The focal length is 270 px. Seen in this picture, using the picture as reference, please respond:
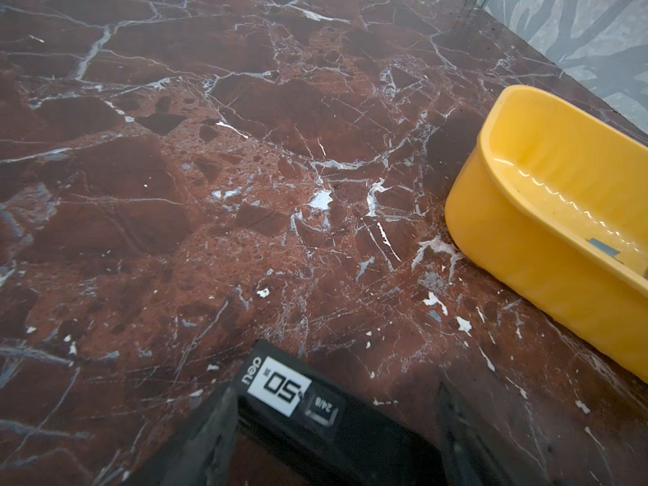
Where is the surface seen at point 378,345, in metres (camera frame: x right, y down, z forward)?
(0.032, 0.054, 0.155)

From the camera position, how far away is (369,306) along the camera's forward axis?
16.5cm

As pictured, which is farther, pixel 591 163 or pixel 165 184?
pixel 591 163

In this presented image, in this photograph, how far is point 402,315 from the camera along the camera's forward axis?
0.167 m

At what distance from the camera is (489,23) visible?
51.2 centimetres

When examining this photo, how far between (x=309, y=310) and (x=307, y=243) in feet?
0.138

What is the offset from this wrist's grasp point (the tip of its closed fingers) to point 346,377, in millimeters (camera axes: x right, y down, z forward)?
(9, 15, 49)

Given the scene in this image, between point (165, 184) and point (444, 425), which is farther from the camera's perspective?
point (165, 184)

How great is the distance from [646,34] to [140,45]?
2.404 feet

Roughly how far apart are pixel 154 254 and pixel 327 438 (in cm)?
12.8

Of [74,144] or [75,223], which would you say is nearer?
[75,223]

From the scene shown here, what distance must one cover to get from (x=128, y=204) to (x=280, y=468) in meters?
0.157

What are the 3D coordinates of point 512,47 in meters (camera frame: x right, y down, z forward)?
(0.338, -0.326, 0.470)

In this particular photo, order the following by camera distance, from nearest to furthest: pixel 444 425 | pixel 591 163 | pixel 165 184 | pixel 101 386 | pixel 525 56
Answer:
pixel 444 425 < pixel 101 386 < pixel 165 184 < pixel 591 163 < pixel 525 56

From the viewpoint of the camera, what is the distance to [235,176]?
196 mm

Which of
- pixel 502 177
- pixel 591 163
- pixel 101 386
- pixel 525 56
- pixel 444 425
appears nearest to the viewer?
pixel 444 425

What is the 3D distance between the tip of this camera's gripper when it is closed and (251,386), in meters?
0.031

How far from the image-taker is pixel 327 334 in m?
0.152

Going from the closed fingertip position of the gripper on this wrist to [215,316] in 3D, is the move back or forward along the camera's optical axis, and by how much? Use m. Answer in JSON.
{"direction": "forward", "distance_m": 0.052}

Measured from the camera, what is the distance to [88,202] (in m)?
0.165

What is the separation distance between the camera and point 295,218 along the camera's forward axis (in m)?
0.188

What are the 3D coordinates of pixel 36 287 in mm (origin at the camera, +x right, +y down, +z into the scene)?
(-138, 20, 138)

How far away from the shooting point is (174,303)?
14.6 cm

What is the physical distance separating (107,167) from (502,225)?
0.245 meters

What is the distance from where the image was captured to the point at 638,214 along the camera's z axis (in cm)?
22.8

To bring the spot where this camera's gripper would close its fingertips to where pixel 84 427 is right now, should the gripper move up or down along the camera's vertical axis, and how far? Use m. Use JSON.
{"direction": "down", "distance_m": 0.020}

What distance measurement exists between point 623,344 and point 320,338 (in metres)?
0.185
